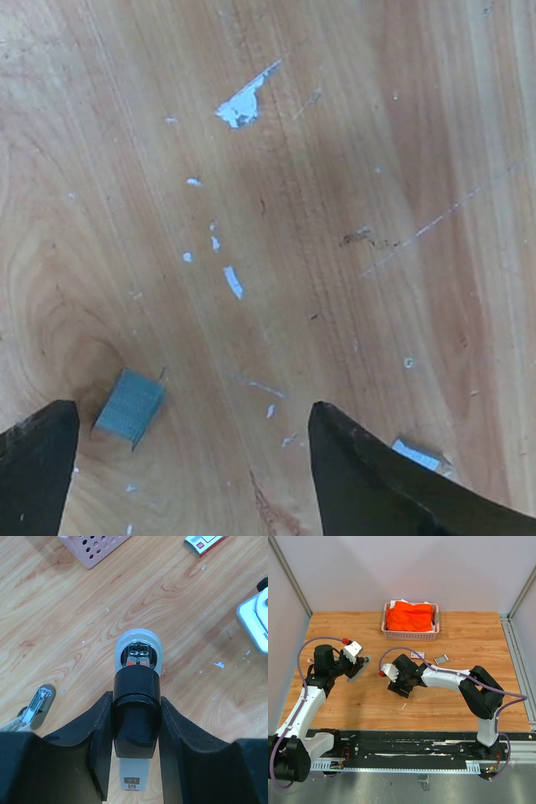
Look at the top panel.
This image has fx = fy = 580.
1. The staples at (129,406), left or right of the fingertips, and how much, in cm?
left 1.7 cm
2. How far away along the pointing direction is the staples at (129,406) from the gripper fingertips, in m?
0.005 m
